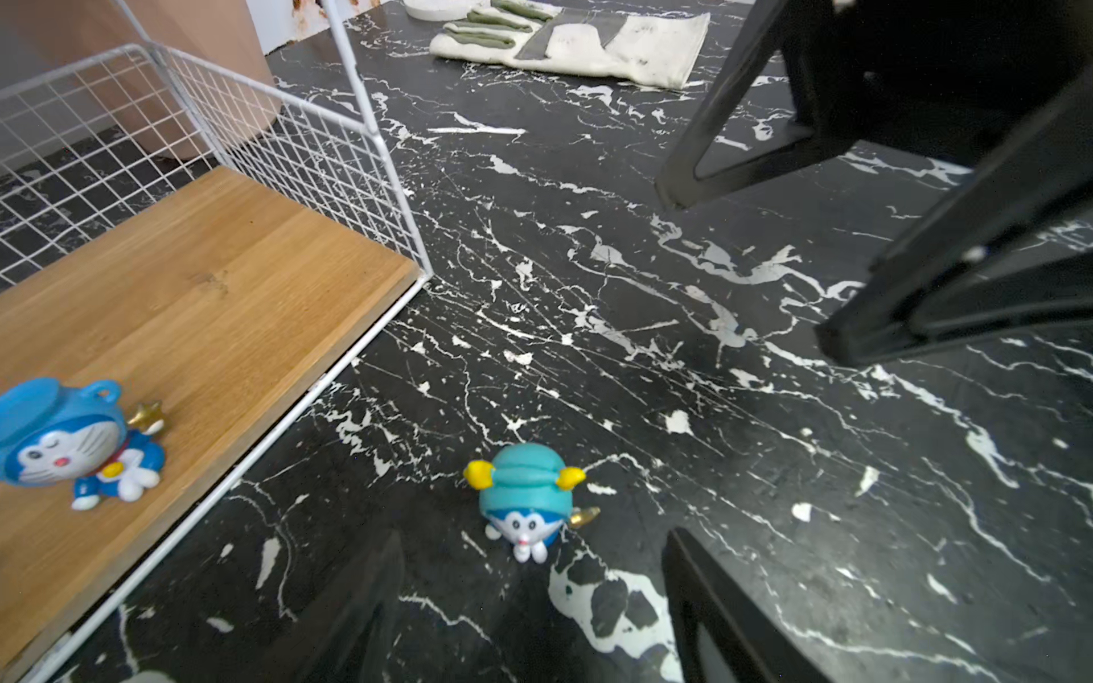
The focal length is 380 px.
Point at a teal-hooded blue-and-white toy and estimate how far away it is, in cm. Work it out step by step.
Pixel: (525, 485)
Endpoints: (471, 461), (563, 524)
Size in pixels = √((563 − 471)² + (524 − 461)²) = 112 px
True size ≈ 3.5 cm
Distance from the camera = focal length × true size ÷ size in pixels = 380 × 3.5 ÷ 112 = 11.9 cm
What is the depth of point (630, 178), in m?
0.262
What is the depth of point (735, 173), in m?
0.144
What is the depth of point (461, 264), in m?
0.222
